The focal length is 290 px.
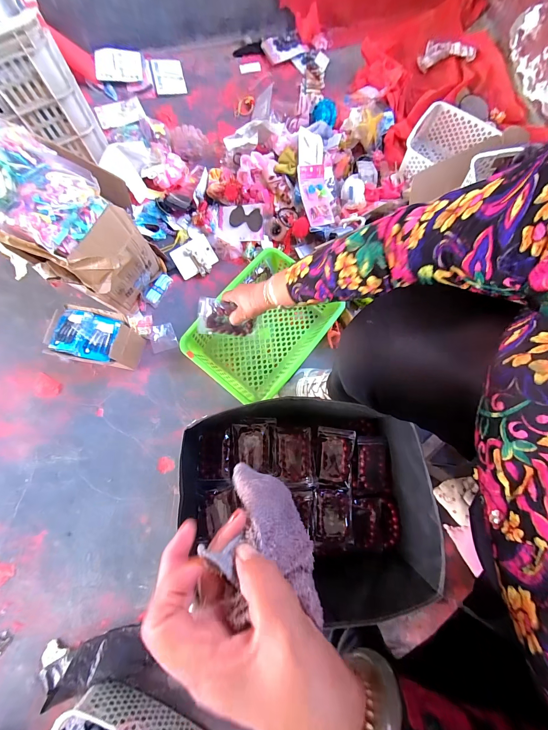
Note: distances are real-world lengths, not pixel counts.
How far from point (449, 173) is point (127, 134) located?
0.834 metres

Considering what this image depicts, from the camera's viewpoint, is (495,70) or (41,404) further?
(495,70)

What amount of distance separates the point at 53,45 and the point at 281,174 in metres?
0.500

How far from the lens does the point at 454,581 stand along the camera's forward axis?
2.115ft

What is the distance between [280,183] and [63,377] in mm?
696

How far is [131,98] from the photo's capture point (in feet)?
2.877

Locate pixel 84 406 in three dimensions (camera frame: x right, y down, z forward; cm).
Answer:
(-43.3, 9.5, 66.6)

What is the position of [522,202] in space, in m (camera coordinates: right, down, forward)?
(0.158, -0.103, 0.186)

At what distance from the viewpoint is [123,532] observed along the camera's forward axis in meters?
0.619

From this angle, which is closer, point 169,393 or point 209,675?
point 209,675

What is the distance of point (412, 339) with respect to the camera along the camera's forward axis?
26.4 centimetres

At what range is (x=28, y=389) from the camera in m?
0.667

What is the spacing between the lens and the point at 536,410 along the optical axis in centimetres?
18.3

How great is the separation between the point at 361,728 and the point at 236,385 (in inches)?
21.47

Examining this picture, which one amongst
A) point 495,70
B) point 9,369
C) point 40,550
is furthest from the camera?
point 495,70

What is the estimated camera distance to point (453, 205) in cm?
24.9

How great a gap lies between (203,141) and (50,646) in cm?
121.1

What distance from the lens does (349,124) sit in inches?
31.87

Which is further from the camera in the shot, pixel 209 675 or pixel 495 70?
pixel 495 70

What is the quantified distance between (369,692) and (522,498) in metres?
0.148

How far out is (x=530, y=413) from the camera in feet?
0.611

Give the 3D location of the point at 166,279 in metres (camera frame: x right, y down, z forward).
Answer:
(-0.273, -0.217, 0.741)

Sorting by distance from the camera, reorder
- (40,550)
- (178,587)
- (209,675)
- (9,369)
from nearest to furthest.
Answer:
(209,675) → (178,587) → (40,550) → (9,369)
